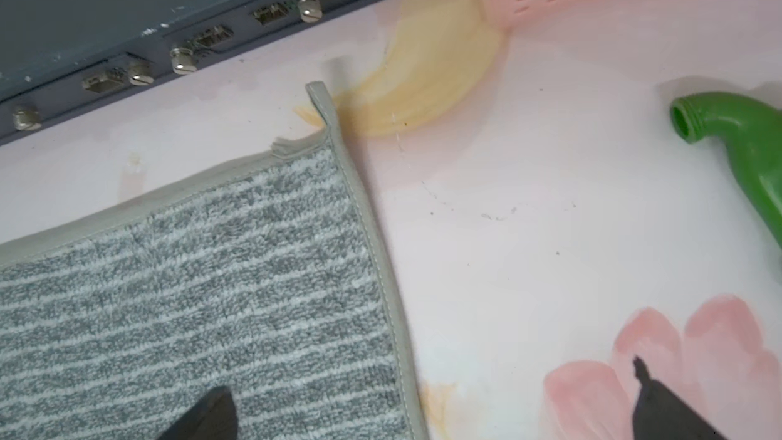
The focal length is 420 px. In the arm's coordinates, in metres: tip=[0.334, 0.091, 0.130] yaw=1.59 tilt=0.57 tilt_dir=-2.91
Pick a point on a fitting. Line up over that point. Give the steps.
Fitting: pixel (773, 185)
Going straight down, the gripper lands at: (465, 304)
Offset right in the image ≈ 0.129 m
Offset up in the image ≈ 0.055 m
Image right, in the arm's axes = (cos(yaw), sin(yaw)) = (cos(1.59), sin(1.59)) = (-0.019, 1.000)
Image up, in the arm's axes = (-sin(yaw), cos(yaw)) = (-1.000, -0.019)
Move = offset right × image right + offset up × image up = 0.129 × (-0.019, 1.000) + 0.055 × (-1.000, -0.019) = (-0.057, 0.128) m
Target = tip + move = (0.334, 0.091) + (-0.057, 0.128) = (0.277, 0.219) m
Distance to move = √((-0.057)² + 0.128²) = 0.140 m
Lined up before moving (within 0.02 m)? 0.140 ≥ 0.02, so no
